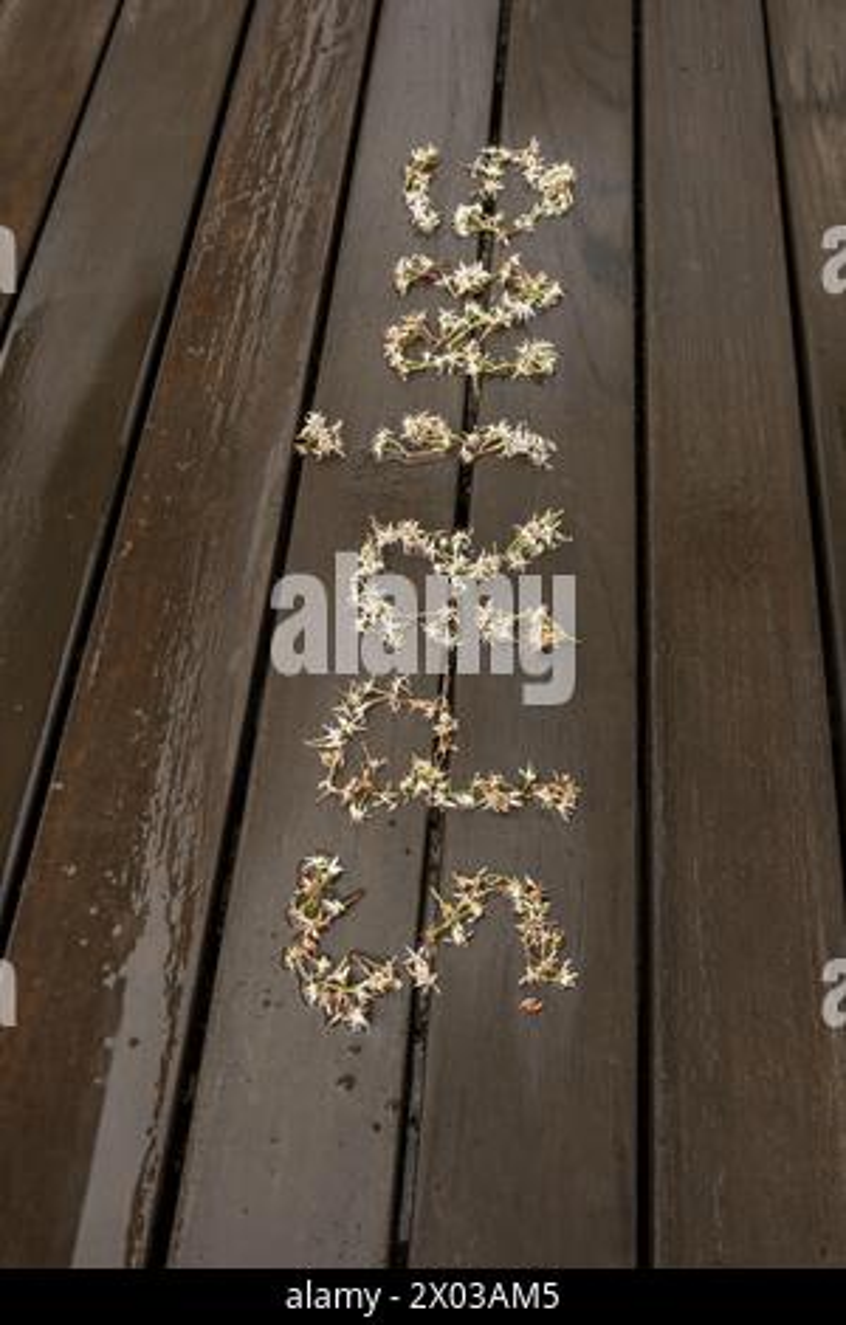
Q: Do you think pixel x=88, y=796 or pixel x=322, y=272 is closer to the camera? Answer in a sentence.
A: Measured from the camera, the closer of pixel x=88, y=796 and pixel x=322, y=272 is pixel x=88, y=796.
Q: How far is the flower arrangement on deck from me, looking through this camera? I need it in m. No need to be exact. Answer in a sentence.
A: The flower arrangement on deck sits 1.14 meters from the camera.
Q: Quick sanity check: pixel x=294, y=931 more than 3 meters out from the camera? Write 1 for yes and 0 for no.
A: 0
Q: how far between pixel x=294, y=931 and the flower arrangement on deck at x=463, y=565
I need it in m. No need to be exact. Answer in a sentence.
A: The distance separating pixel x=294, y=931 and the flower arrangement on deck at x=463, y=565 is roughly 0.22 meters.
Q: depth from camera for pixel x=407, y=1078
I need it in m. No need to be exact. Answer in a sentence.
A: The camera is separated from pixel x=407, y=1078 by 1.01 meters.
